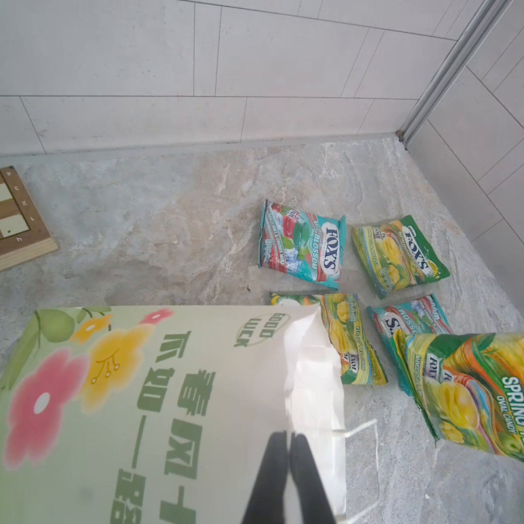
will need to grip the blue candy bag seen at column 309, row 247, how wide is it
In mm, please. I'd estimate 146 millimeters.
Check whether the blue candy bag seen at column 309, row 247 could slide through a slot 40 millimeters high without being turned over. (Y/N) Y
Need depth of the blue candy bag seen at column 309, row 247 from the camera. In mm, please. That's 488 millimeters.
